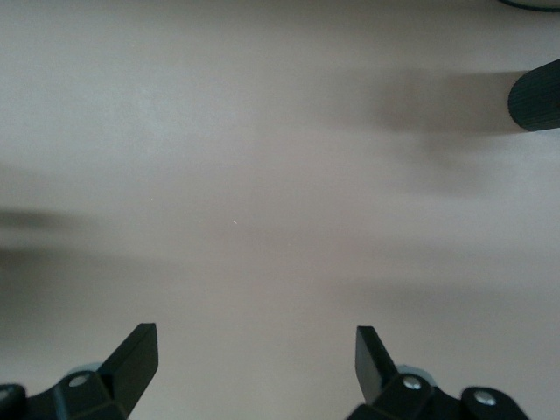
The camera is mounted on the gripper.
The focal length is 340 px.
How far away does the surface at [393, 394] sit from the point where this was shot? Give it in inches. Number only.
4.0
How far away does the surface at [80, 346] sit from the point where this was shot? Give it in inches. Number only.
24.8
How far away does the surface at [381, 294] sit from the point where this was shot? Give it in inches. Number only.
23.2
How far away does the surface at [409, 157] sit from the point where this was shot? Give it in inches. Number only.
21.8
How far away does the surface at [458, 51] sit from the point where this was shot? Give it in inches. Number only.
20.8
